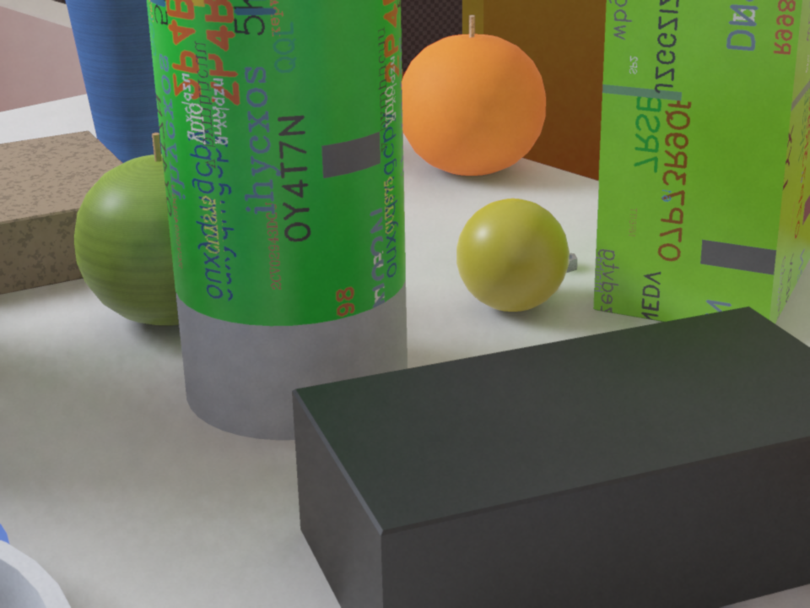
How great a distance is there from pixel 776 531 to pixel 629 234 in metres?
0.174

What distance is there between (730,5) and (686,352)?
0.136m

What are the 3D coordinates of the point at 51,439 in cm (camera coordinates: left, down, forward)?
(11.3, 4.3, 42.1)

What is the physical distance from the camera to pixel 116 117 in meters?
0.644

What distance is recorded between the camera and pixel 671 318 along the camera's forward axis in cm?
48.9

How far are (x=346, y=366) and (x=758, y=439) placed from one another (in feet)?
0.456

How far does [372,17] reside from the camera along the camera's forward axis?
377 mm

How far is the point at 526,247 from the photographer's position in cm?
47.8

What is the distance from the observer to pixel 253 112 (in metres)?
0.374

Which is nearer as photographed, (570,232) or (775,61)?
(775,61)

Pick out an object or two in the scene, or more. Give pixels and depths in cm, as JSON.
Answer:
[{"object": "ball", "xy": [512, 254], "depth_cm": 47.7}]

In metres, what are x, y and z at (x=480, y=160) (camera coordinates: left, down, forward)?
(-0.036, -0.068, 0.626)

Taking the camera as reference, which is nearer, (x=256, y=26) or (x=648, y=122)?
(x=256, y=26)

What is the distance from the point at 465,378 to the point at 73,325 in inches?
8.00

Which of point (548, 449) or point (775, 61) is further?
point (775, 61)

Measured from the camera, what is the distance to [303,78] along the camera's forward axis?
1.216ft

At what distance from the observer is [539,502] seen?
301 millimetres

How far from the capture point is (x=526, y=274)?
0.479 m
